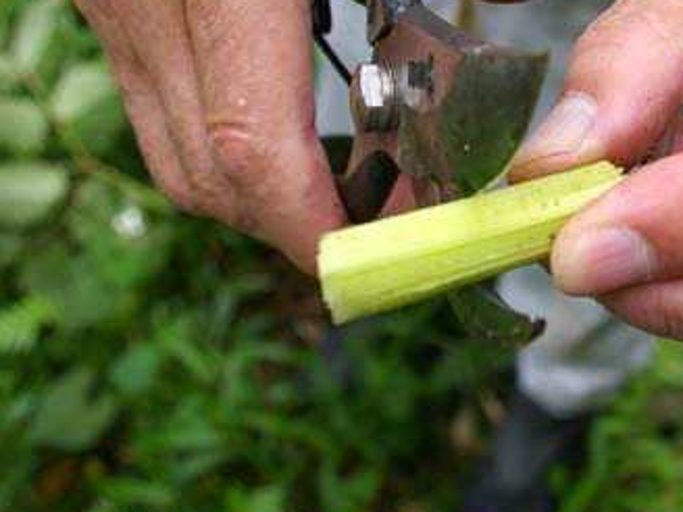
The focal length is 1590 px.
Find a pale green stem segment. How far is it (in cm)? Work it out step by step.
Location: (450, 242)
Edges: (321, 290), (621, 177)
Span in the image = sqrt((621 - 321)^2 + (290 - 177)^2) = 321 px
True span: about 7.7 cm
Depth = focal length * true span / span in the image = 1590 * 7.7 / 321 = 38.1 cm
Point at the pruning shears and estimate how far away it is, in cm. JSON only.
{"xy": [421, 92], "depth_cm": 38.2}
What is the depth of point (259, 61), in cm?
41.7
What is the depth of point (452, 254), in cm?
37.8
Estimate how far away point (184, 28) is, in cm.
43.3
